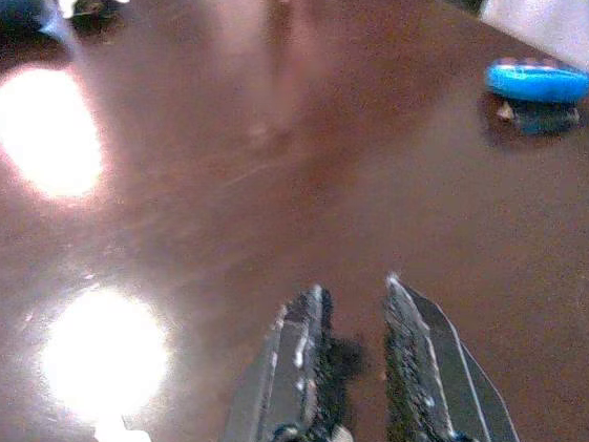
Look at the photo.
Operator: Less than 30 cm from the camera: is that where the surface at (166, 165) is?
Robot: yes
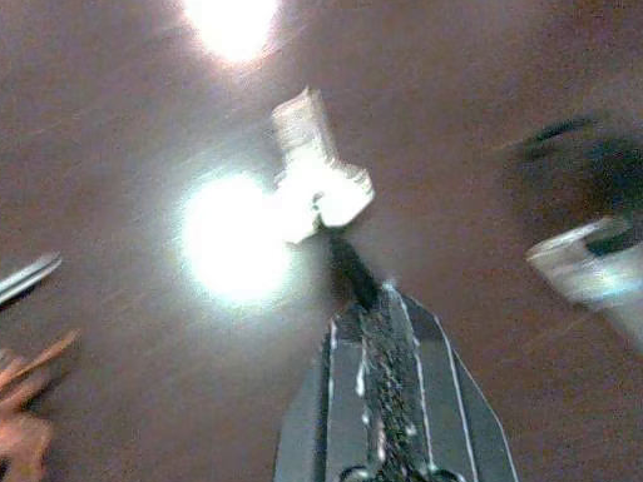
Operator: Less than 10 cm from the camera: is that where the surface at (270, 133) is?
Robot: no
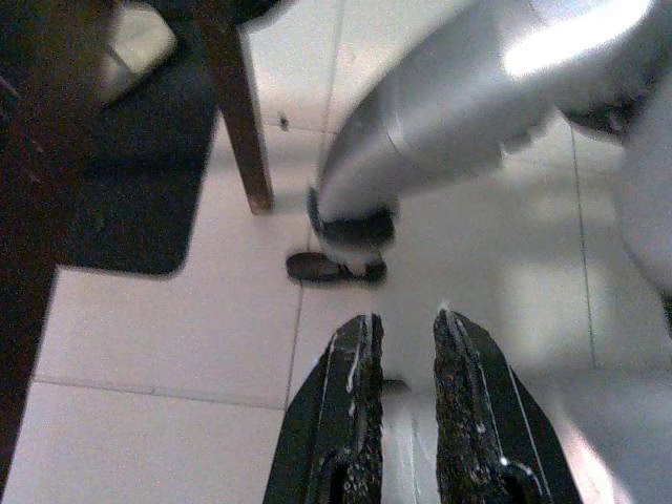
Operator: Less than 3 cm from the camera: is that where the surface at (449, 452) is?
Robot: no
